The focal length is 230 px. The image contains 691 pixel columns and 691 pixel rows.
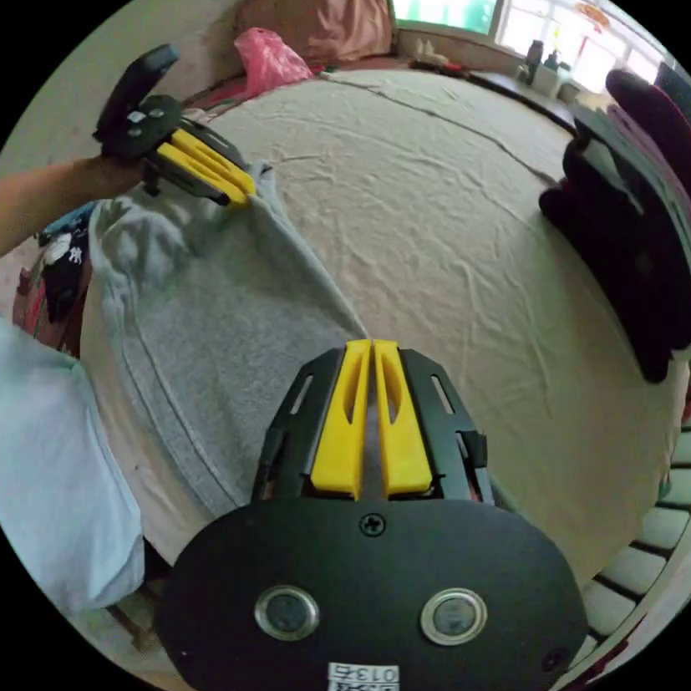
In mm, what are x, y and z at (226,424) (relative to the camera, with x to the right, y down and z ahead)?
(-114, 74, 201)

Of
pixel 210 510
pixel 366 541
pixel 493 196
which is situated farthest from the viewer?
pixel 493 196

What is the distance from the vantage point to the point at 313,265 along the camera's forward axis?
23.0 centimetres

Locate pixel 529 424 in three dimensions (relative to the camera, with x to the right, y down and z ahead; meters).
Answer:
(0.182, 0.080, 0.180)

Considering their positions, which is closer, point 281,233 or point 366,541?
point 366,541

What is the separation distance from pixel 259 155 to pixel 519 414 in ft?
1.790

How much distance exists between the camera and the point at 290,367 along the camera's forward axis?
0.702 feet

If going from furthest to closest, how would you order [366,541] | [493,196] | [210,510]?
[493,196] > [210,510] > [366,541]

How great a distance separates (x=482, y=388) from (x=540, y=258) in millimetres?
200

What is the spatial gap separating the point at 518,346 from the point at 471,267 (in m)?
0.101

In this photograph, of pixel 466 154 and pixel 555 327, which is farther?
pixel 466 154

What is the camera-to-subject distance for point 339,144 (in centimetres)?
31.3

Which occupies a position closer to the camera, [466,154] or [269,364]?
[269,364]

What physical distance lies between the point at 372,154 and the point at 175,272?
13.28 inches

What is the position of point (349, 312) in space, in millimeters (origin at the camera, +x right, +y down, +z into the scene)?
(4, -31, 220)

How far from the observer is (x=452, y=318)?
216 mm

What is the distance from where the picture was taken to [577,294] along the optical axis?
206 mm

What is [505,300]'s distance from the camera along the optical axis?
215 mm

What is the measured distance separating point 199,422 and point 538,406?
34.4 centimetres

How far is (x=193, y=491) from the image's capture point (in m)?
0.195

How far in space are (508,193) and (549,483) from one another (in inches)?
15.67

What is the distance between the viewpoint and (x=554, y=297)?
0.687ft

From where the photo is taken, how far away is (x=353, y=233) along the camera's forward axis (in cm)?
25.4
